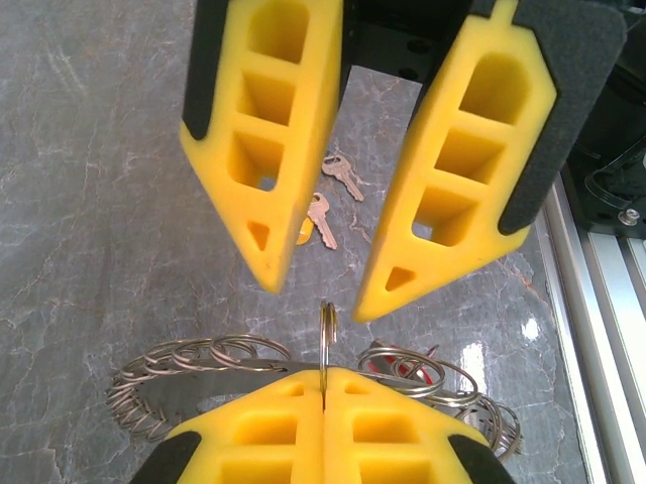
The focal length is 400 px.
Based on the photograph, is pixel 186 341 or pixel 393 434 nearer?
pixel 393 434

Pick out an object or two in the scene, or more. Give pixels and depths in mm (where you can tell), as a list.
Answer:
- keyring [193,357]
- desk [92,202]: 299 mm

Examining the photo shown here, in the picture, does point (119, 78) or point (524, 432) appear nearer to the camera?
point (524, 432)

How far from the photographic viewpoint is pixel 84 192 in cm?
30.5

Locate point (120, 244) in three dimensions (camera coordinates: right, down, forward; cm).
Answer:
(-13.9, 0.1, 27.9)

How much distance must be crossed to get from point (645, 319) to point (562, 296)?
5.5 cm

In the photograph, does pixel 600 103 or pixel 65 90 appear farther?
pixel 65 90

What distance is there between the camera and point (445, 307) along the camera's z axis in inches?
10.40

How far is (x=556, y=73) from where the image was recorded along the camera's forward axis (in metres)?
0.068

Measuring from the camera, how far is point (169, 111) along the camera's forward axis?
0.366 m

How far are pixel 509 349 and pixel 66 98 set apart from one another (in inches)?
16.85

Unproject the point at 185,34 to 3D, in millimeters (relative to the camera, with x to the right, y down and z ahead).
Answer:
(-150, -235, 444)

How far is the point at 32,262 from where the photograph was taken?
26.7cm

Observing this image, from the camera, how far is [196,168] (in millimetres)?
81

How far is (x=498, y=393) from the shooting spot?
0.233 metres

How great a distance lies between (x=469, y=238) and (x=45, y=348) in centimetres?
25.6

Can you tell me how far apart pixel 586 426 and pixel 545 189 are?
0.722ft

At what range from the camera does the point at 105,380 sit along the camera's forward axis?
22.5cm
